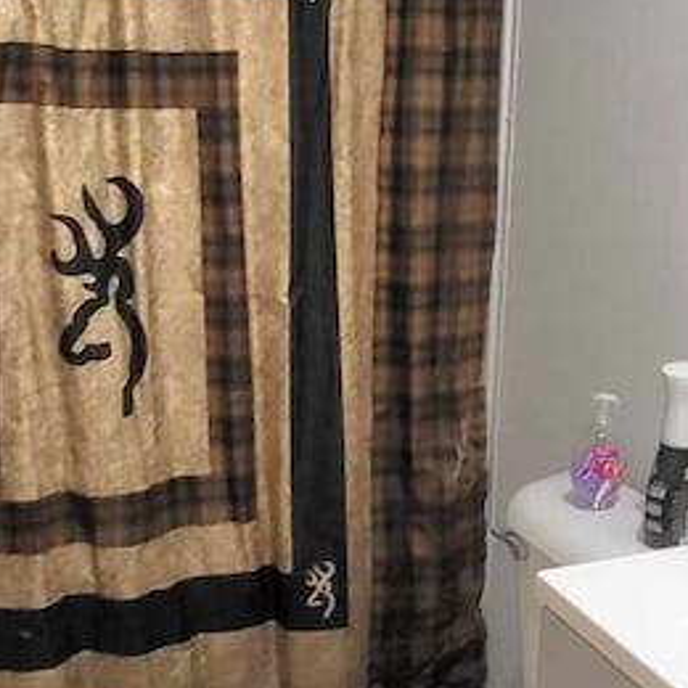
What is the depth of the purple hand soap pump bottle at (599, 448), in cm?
160.4
